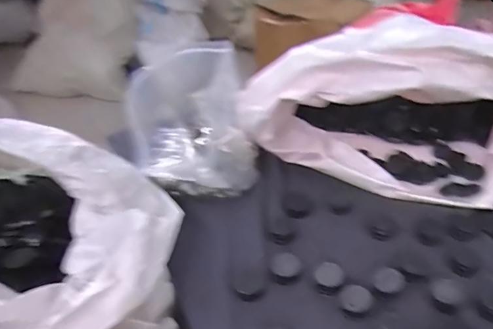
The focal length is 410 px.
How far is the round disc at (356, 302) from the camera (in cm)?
44.2
